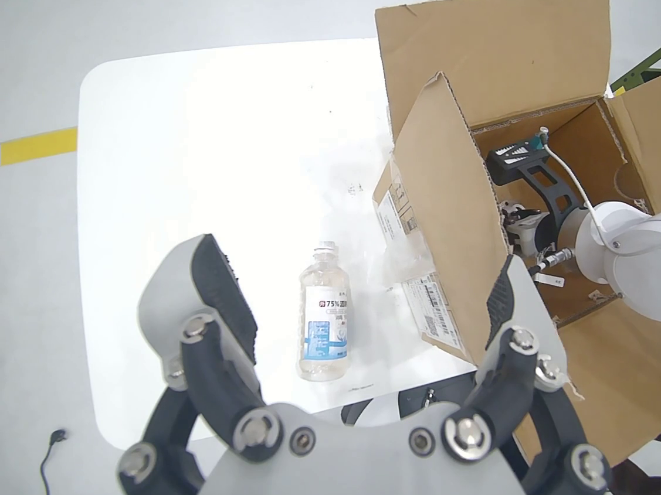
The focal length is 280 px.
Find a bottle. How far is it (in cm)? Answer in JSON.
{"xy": [324, 283], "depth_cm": 37.2}
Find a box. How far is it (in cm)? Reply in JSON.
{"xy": [478, 72], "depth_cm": 26.8}
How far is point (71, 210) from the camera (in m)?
0.921
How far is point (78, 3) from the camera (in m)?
1.038
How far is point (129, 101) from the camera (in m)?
0.420
